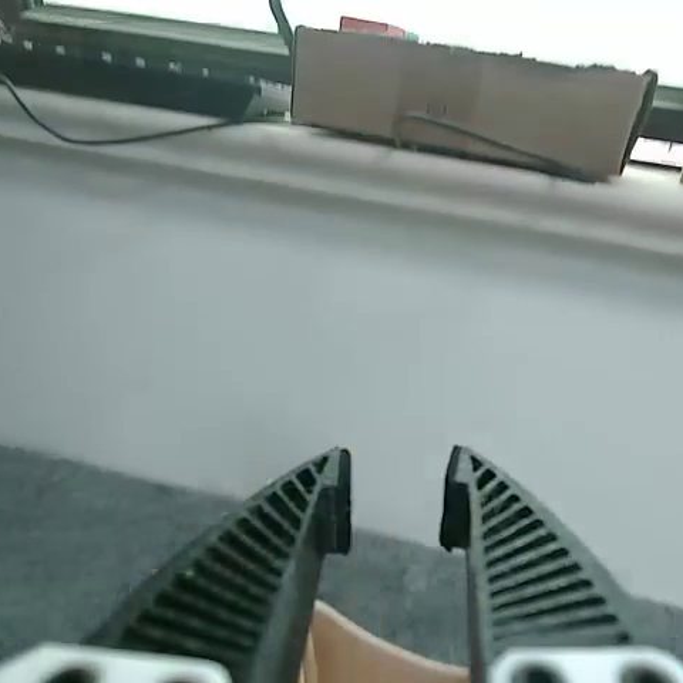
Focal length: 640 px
the cardboard box near 581,114 major axis length ... 18.0 cm
depth reading for the cardboard box near 581,114 ... 31.9 cm
